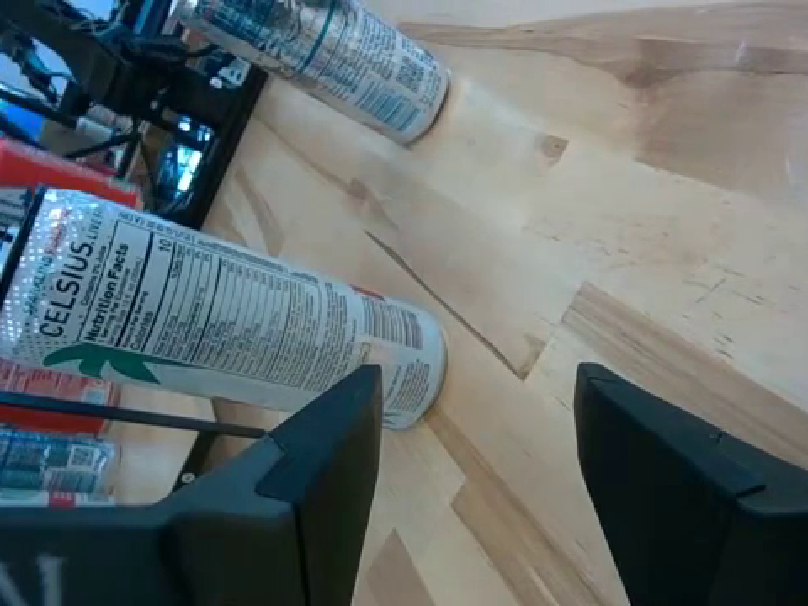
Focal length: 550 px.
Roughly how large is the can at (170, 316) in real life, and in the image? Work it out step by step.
Actual size ≈ 15.5 cm
Opposite edges: (6, 262), (429, 403)
Size in the image = √((429 − 6)² + (403 − 262)²) = 446 px
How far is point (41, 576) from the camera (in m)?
0.04
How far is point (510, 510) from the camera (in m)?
0.20
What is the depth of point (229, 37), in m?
0.26
